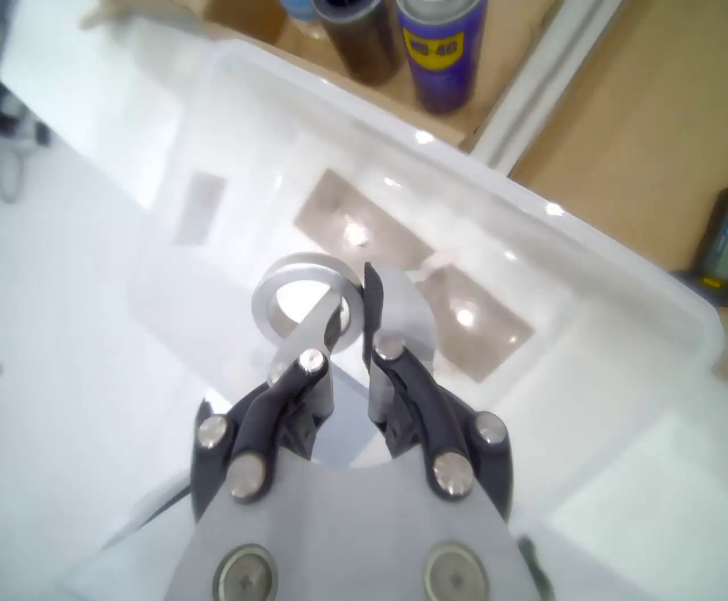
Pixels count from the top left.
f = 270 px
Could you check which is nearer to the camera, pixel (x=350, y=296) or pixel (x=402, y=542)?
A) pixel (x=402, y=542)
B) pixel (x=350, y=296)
A
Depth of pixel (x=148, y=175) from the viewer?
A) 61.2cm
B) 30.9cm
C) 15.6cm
B
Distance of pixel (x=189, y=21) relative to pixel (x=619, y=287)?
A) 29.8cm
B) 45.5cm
B
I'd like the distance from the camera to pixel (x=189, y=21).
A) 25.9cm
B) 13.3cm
A
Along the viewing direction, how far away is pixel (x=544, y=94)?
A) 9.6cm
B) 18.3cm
B
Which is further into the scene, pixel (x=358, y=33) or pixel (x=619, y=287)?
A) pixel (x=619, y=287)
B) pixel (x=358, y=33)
A
